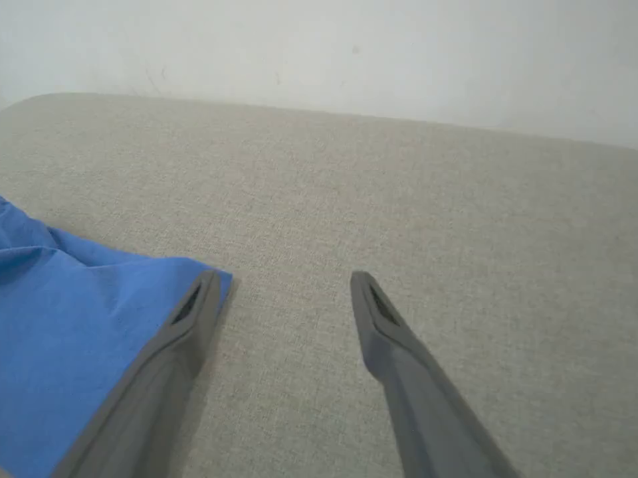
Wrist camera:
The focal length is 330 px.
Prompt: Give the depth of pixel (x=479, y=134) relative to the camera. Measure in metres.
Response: ~0.387 metres

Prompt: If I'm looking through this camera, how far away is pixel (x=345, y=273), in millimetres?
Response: ~247 millimetres

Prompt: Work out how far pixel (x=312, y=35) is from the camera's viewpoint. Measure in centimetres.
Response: ~48.3 centimetres

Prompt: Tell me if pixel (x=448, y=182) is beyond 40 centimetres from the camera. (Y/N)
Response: N

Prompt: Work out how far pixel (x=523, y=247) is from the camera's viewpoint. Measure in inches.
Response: ~10.3 inches

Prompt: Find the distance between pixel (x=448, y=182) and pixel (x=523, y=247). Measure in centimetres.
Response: ~9.1 centimetres

